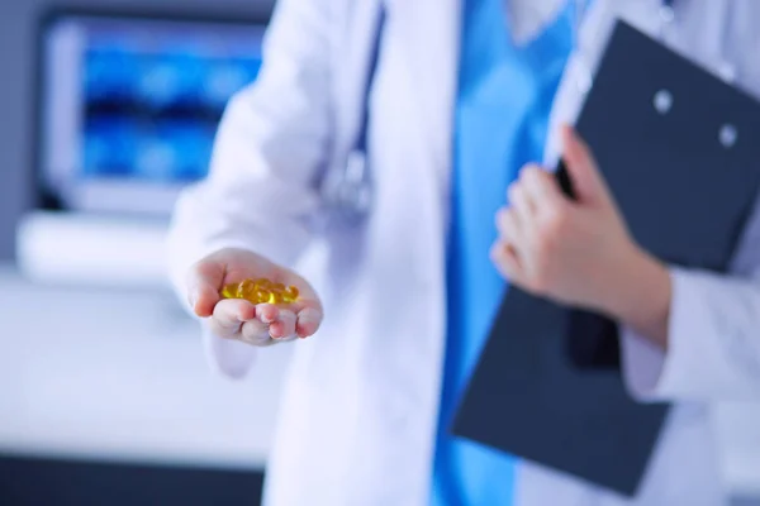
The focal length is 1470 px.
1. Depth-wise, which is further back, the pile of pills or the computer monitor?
the computer monitor
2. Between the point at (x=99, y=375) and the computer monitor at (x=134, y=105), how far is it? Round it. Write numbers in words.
sixty-one centimetres
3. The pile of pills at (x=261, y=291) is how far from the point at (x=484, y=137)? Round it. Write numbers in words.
thirty-one centimetres
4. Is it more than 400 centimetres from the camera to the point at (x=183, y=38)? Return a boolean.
false
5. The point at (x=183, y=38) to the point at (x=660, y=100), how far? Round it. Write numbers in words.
one hundred forty-six centimetres
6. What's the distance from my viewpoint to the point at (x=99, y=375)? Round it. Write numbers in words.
two hundred nine centimetres
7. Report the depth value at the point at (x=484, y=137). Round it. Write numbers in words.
one hundred twenty-seven centimetres
